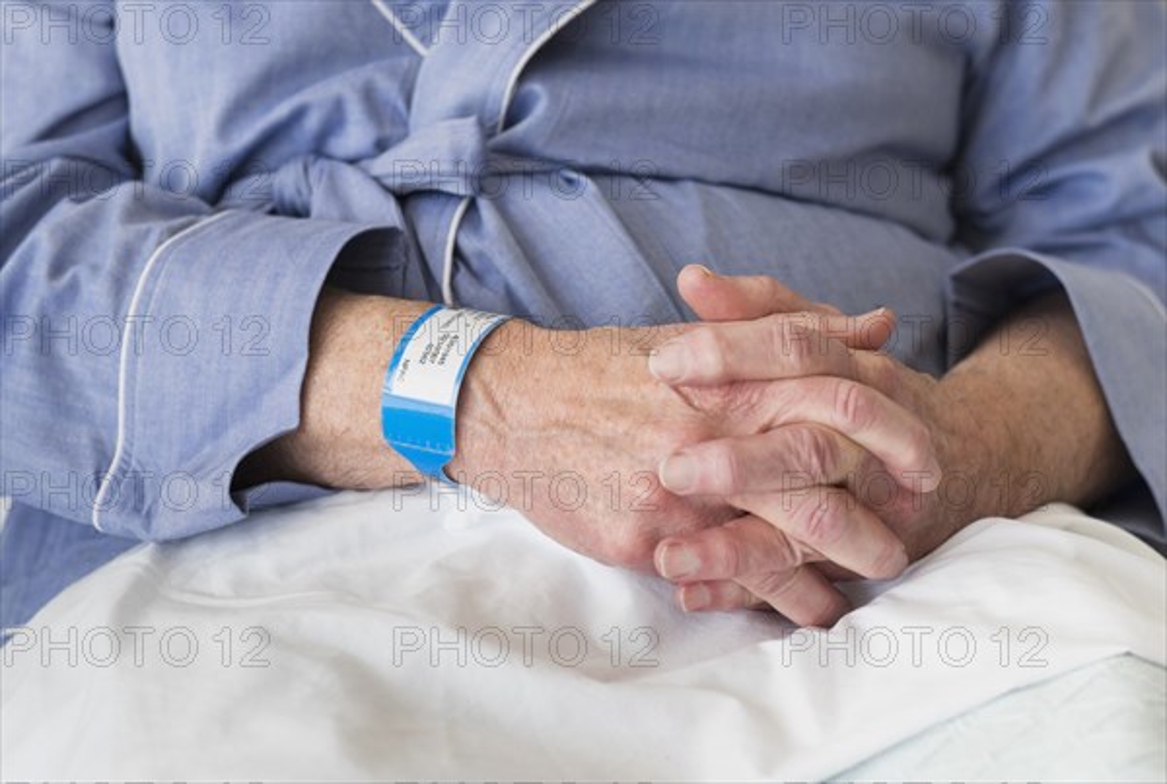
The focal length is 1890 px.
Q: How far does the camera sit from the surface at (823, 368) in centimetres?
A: 71.7
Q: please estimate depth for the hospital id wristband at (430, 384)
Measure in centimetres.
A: 71.7
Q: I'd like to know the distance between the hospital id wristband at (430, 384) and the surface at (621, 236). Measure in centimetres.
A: 11.9
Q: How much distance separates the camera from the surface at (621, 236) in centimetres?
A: 78.7
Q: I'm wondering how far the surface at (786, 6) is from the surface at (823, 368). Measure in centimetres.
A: 21.2
